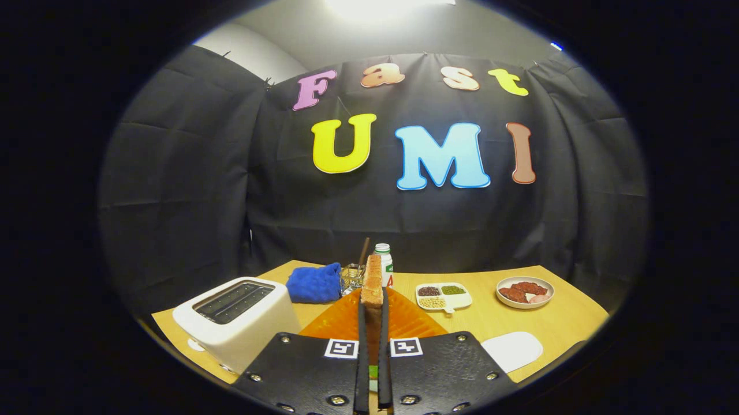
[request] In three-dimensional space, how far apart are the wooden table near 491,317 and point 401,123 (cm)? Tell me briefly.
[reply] 83.3 centimeters
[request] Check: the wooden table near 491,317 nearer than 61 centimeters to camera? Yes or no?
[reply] yes
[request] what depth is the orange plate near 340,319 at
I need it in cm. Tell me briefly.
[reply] Maybe 9.1 centimeters.
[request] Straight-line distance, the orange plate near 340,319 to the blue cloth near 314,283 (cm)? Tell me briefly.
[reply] Straight line: 47.0 centimeters.
